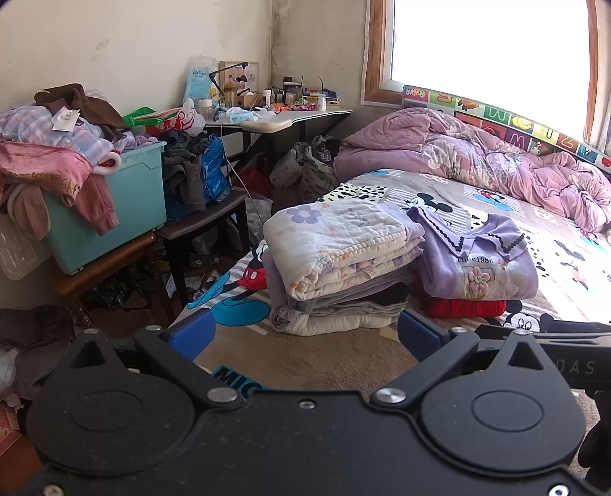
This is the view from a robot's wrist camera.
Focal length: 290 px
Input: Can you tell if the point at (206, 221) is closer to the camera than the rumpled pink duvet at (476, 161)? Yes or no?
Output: Yes
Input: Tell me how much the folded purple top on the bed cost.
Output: I can't tell what the purple top cost from a photo.
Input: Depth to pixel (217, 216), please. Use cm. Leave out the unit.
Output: 107.5
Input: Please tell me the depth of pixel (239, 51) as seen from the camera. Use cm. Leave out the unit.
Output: 148.8
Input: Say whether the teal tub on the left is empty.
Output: No, it is piled high with clothes.
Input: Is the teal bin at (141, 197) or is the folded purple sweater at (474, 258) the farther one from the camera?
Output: teal bin
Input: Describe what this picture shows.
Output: A black robotic gripper is in front of a bed with folded bedding and clothes on it, in a cluttered bedroom with a desk, a window and a teal tub piled with clothes.
